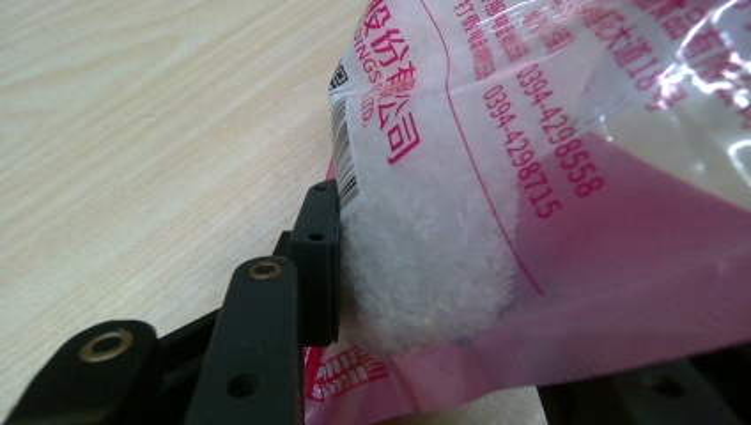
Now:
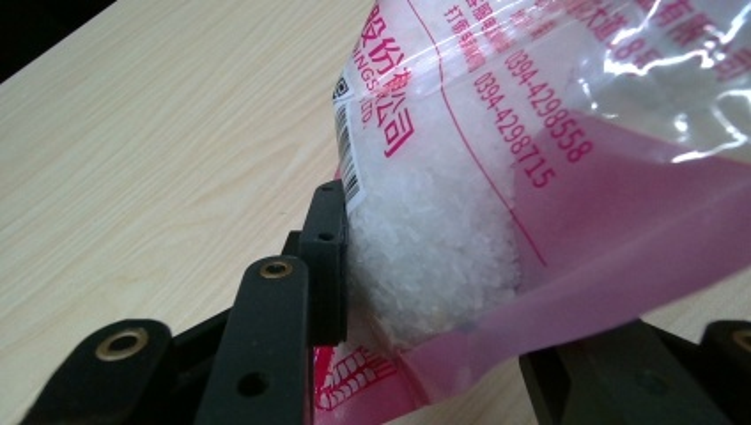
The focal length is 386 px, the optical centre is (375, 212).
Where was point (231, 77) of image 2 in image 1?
out of view
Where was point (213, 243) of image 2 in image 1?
[29, 147]
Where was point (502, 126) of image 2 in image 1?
moved
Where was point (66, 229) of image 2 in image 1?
out of view
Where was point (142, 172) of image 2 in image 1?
out of view
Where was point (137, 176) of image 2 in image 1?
out of view
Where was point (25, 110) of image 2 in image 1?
out of view
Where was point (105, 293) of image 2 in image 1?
out of view
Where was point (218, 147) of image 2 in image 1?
[49, 26]
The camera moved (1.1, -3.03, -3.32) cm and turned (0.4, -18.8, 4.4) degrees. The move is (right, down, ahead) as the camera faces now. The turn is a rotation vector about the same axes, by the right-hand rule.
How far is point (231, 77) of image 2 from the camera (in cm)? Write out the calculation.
Same point in image 1: out of view, so can't triangulate
Depth ~ 26.9 cm
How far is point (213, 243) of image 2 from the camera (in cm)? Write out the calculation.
Same point in image 1: (29, 147)
Lens distortion: small
With the camera's turn undone = (29, 147) rotated by (-0.4, 18.8, -4.4) degrees = (208, 179)
Parallax in y = 179 - 243 = -64 px
Pixels from centre = 179 - 212 = -33 px
Depth = (focal length * move down - pixels from centre * move ahead) / parallax = (386 * (-3.03) - (-33) * (-3.32)) / (-64) = (-1169.58 - 109.56) / (-64) = -1279.14 / (-64) = 20.0 cm
